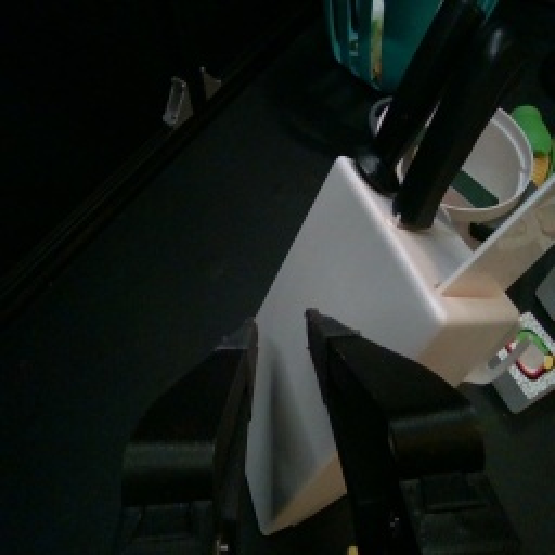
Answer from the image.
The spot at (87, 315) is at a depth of 27.4 centimetres.
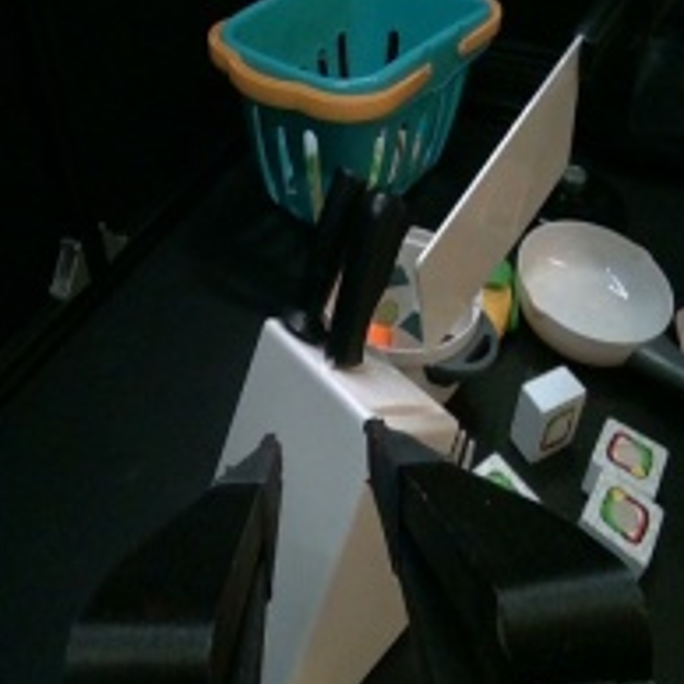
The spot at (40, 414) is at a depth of 38.3 centimetres.
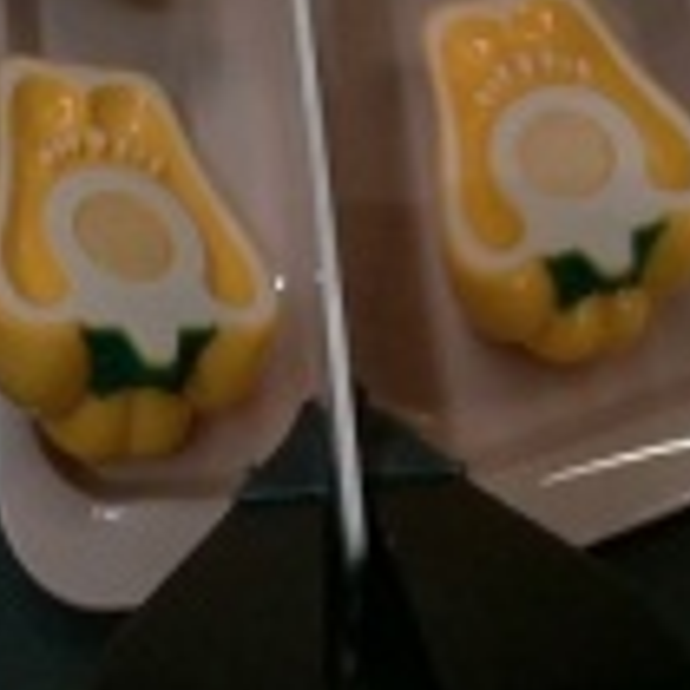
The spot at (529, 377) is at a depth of 19.4 centimetres.
